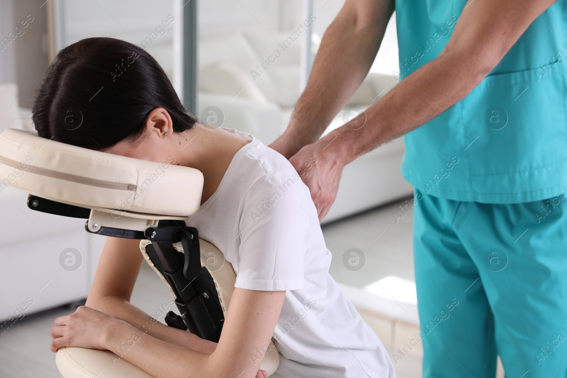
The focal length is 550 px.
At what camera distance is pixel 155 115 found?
808 millimetres

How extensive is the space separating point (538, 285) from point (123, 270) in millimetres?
814

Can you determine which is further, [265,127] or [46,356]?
[265,127]

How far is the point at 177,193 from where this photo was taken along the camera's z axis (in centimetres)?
71

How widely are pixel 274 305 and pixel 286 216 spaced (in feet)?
0.43

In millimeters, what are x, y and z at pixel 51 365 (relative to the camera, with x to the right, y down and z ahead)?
(-897, 683, 2137)

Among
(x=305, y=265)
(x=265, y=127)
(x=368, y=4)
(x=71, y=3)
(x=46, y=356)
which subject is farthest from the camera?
(x=71, y=3)

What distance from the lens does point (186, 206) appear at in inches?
28.9

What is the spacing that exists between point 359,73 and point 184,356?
738mm

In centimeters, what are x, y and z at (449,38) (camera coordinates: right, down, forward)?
(34, -31, 114)

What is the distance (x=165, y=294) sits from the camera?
2756mm

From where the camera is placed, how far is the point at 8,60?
3.75 m

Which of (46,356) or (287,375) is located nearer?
(287,375)

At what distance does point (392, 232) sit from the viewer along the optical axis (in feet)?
11.2

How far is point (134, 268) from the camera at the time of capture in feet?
3.51

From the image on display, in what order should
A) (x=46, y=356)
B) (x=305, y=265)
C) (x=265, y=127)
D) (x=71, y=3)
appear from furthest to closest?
1. (x=71, y=3)
2. (x=265, y=127)
3. (x=46, y=356)
4. (x=305, y=265)

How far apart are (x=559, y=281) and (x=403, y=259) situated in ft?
6.37

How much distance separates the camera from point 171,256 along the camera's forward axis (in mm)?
854

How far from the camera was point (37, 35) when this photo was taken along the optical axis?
12.5 ft

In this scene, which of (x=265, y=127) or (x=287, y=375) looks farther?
(x=265, y=127)

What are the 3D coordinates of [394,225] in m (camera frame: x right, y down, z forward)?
(0.71, 0.23, 3.51)

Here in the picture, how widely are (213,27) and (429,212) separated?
206 cm

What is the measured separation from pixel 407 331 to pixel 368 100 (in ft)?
3.69
